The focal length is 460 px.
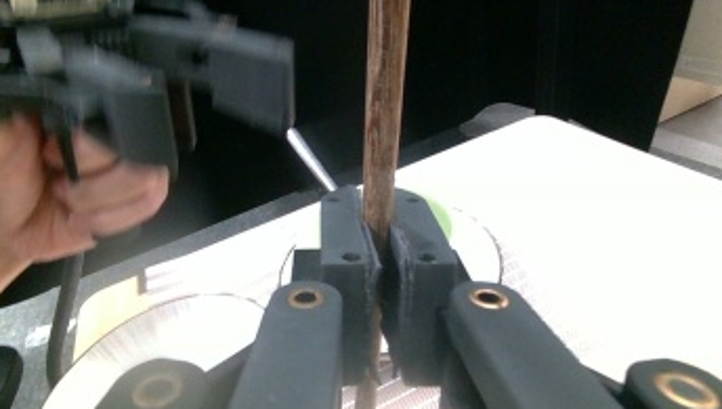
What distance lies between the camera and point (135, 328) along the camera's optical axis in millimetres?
359

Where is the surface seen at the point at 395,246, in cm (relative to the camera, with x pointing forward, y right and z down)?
(8.8, 0.6, 0.8)

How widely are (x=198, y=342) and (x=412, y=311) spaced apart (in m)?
0.33

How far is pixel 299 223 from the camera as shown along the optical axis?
0.51m

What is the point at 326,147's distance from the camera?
1.48 metres

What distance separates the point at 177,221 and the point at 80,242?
47.82 inches

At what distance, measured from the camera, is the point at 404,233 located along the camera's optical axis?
0.09 m

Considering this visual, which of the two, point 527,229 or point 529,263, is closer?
point 529,263

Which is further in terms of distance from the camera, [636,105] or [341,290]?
[636,105]

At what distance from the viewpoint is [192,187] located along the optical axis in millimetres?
1325

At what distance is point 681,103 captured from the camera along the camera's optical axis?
176.9 centimetres

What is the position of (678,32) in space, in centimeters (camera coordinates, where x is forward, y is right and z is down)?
(115.9, 77.5, -42.2)

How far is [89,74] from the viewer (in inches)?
4.55

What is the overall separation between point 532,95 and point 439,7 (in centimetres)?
46.2

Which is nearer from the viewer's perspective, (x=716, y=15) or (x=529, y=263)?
(x=529, y=263)

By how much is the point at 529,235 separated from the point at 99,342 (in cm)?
37.5

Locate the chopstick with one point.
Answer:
[385, 70]

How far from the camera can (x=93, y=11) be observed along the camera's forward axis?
0.17 metres
